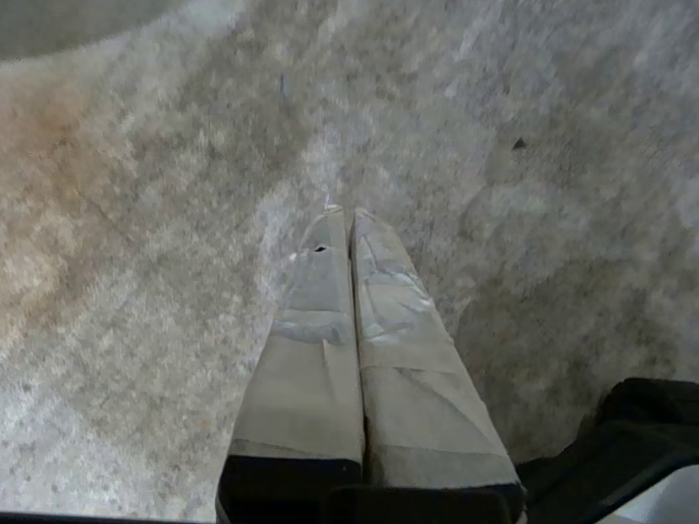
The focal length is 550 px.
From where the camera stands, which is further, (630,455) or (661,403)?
(661,403)

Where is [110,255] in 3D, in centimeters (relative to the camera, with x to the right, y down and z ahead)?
(-24.6, -0.6, 54.1)

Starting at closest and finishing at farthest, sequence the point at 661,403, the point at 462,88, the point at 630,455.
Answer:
the point at 630,455 < the point at 661,403 < the point at 462,88

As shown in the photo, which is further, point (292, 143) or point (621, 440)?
point (292, 143)

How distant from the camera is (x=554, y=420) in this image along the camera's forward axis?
587 millimetres

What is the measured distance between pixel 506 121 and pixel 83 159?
16.96 inches

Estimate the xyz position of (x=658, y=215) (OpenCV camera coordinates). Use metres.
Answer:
(0.310, -0.048, 0.586)

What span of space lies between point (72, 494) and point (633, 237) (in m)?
0.636

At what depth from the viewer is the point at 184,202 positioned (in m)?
0.545

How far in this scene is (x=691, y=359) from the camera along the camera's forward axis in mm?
596

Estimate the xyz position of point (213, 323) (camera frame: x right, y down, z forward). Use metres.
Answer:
(-0.140, 0.063, 0.553)

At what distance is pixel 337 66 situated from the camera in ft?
1.811

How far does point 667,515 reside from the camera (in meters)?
0.342

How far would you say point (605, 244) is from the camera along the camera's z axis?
583 mm

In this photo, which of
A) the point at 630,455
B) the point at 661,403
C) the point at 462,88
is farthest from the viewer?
the point at 462,88

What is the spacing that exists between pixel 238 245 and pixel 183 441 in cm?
21.1

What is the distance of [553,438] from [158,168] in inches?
19.28

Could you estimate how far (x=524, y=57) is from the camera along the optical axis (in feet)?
1.862

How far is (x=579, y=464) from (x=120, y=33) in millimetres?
554

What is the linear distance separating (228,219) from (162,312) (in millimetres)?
117

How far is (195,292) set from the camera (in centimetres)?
55.0

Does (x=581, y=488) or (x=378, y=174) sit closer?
(x=581, y=488)

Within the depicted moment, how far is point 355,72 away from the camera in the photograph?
21.81 inches
